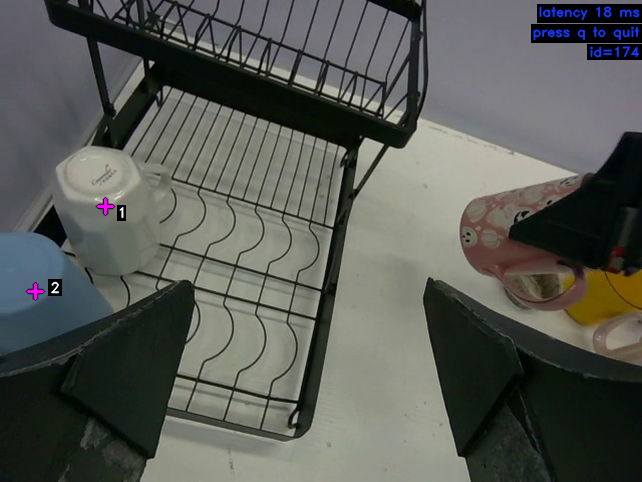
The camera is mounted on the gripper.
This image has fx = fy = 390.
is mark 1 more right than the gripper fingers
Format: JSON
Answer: {"value": false}
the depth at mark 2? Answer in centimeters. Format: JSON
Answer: {"value_cm": 23.8}
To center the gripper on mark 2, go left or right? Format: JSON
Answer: {"value": "left"}
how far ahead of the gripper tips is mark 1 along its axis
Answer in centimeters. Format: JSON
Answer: {"value_cm": 14.8}
